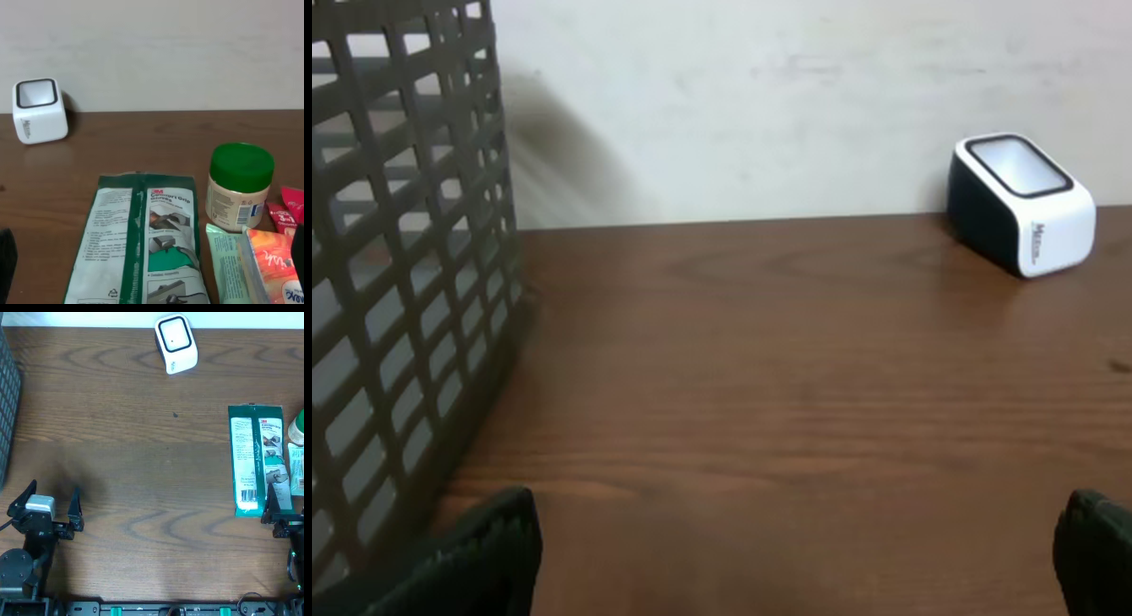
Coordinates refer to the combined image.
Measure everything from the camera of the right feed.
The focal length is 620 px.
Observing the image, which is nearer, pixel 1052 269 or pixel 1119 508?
pixel 1119 508

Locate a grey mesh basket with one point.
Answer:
[315, 286]

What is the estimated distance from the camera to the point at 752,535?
296 mm

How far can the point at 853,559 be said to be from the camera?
280 millimetres

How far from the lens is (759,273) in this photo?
0.52 m

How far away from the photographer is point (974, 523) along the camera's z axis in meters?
0.29

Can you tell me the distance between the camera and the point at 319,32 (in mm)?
209

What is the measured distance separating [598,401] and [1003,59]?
1.535ft

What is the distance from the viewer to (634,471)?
0.34 m

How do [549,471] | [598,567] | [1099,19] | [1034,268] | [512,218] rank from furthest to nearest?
1. [1099,19]
2. [1034,268]
3. [512,218]
4. [549,471]
5. [598,567]

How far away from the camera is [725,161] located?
1.950ft

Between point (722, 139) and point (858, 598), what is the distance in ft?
1.42

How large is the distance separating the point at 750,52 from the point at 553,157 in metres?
0.21

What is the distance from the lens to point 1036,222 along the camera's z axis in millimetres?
463

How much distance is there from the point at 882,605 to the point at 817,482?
7.5cm

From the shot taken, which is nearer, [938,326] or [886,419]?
[886,419]

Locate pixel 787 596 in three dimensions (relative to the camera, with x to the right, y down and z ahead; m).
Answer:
(0.029, 0.126, 0.267)

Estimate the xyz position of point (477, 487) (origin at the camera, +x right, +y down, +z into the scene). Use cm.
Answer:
(-12.6, 9.4, 33.8)
